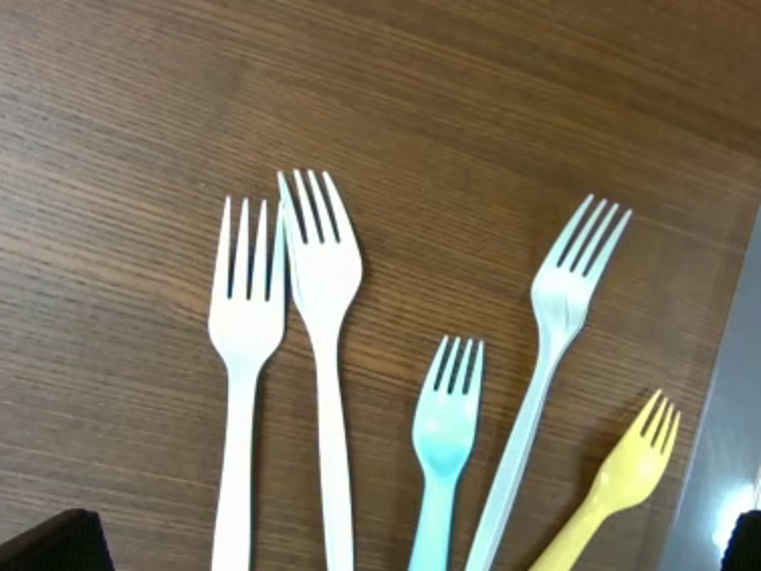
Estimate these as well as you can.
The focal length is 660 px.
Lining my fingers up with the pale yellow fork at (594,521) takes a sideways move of 0.07 m right.
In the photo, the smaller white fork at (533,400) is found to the right of the gripper.
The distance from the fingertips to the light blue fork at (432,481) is 0.16 m.
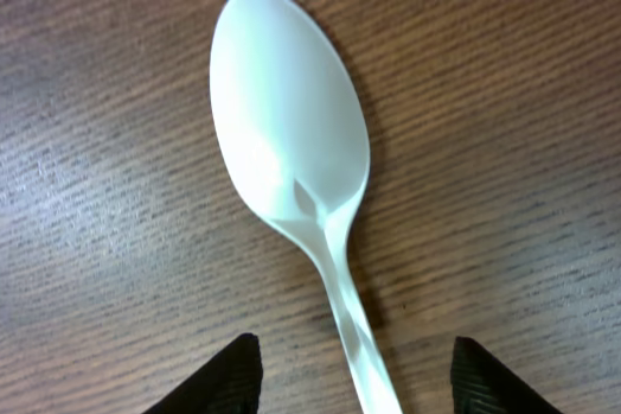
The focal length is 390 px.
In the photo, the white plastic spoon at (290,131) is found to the left of the gripper.
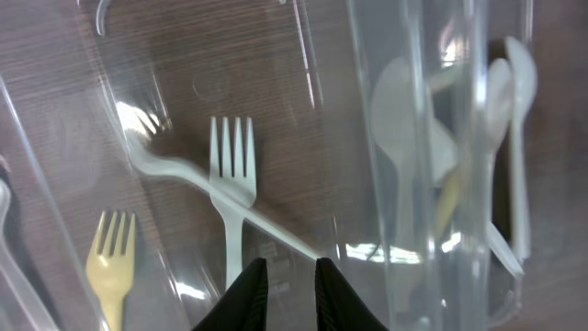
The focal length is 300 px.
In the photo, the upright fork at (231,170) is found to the left of the gripper.
